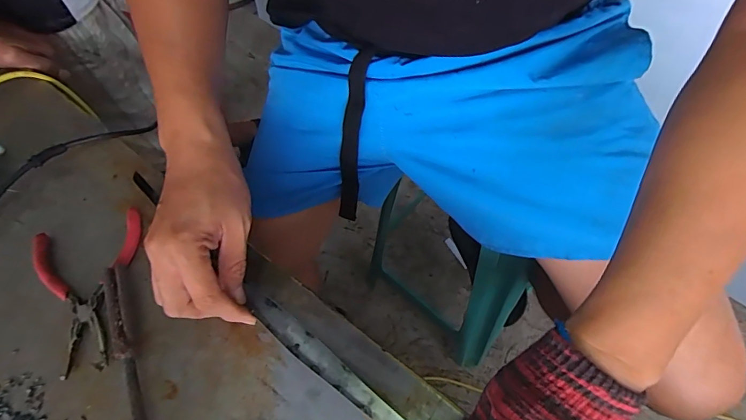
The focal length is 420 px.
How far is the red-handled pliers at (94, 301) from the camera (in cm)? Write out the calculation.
Edges: (135, 208), (61, 379)
True size across the view ≈ 17.3 cm
Size in the image = √((135 - 61)² + (379 - 208)²) = 186 px
Depth = focal length · true size / size in the image = 420 · 17.3 / 186 = 39.1 cm
